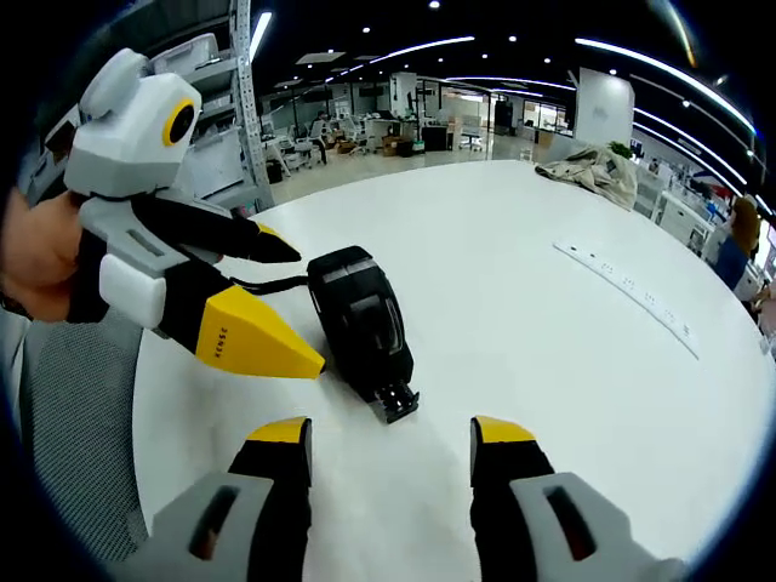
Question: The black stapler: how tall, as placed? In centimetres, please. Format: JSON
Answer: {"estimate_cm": 8.5}

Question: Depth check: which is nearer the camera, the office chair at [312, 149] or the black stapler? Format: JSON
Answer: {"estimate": "black stapler"}

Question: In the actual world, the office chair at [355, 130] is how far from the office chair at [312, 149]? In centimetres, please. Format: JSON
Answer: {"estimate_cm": 105.6}

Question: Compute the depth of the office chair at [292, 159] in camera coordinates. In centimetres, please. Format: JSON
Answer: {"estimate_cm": 371.9}

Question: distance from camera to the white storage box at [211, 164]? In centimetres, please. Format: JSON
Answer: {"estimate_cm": 76.5}

